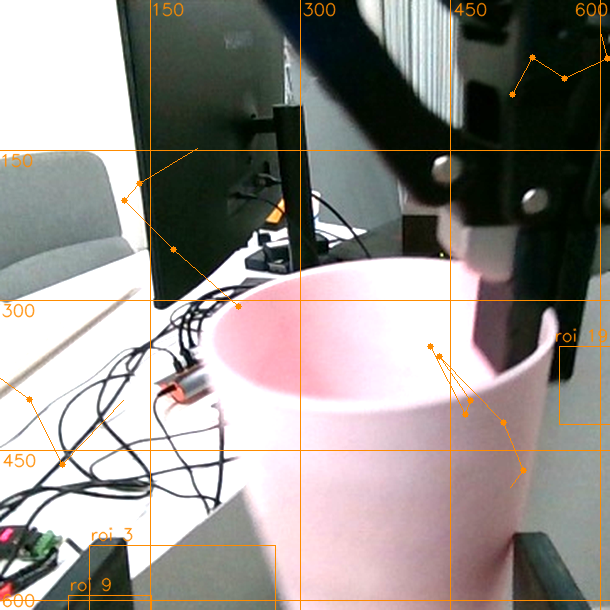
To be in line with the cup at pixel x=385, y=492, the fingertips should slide 1.4 cm to the right.
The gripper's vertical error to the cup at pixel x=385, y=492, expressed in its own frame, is 3.4 cm up.
